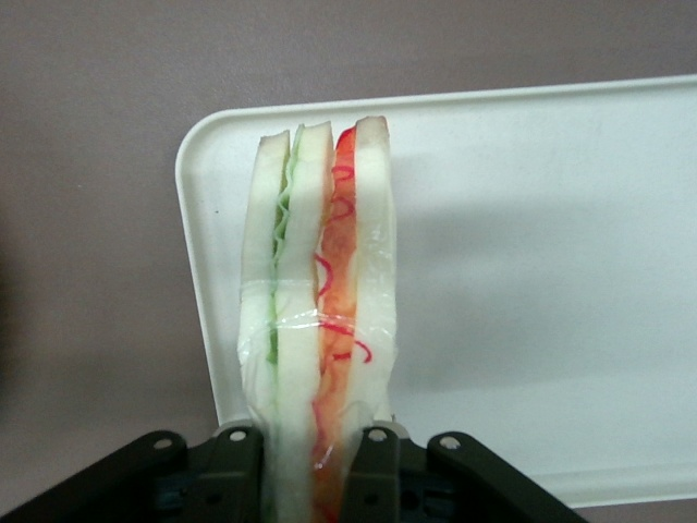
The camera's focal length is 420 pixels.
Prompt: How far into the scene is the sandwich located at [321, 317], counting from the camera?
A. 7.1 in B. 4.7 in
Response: B. 4.7 in

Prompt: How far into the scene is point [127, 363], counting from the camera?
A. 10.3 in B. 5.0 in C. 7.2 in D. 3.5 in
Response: A. 10.3 in

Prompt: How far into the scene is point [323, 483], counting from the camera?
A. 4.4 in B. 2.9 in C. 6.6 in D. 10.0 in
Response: A. 4.4 in

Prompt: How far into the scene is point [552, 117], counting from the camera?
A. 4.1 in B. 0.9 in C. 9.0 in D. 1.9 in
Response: C. 9.0 in

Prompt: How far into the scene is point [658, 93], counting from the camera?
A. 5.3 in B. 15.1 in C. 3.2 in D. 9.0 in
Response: D. 9.0 in

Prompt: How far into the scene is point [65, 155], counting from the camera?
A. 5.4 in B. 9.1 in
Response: B. 9.1 in

